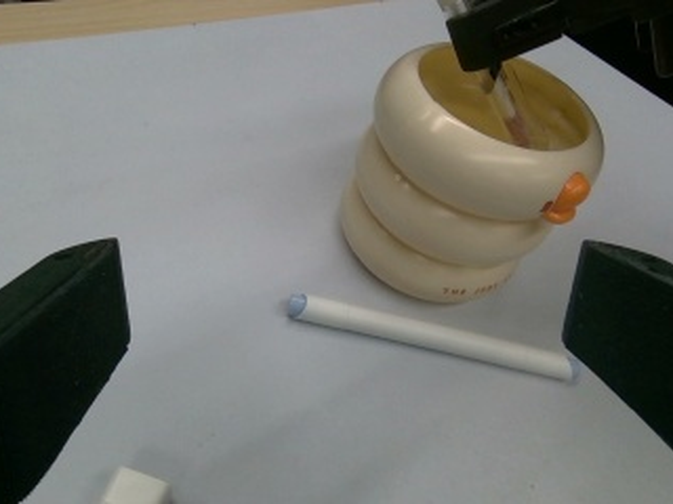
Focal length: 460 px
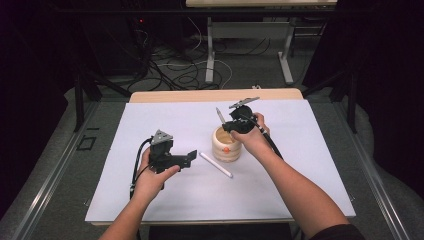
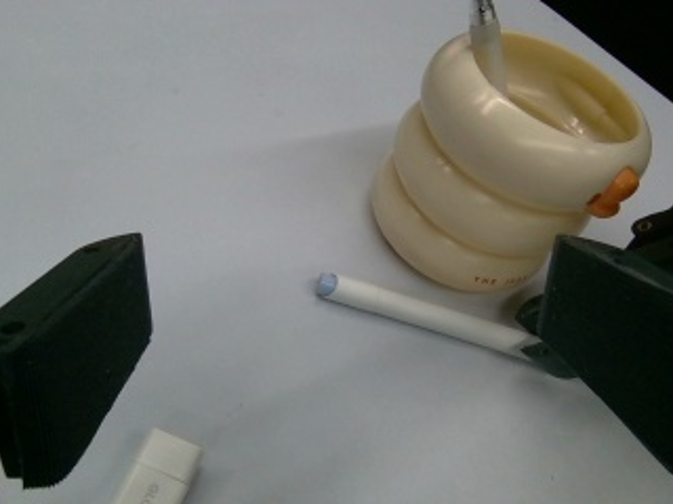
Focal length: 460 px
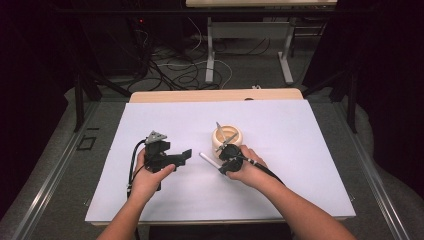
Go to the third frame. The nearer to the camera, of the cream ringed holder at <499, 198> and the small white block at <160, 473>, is the small white block.
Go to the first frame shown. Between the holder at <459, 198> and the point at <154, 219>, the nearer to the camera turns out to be the holder at <459, 198>.
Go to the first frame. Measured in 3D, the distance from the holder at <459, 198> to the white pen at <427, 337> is 7.2 centimeters.
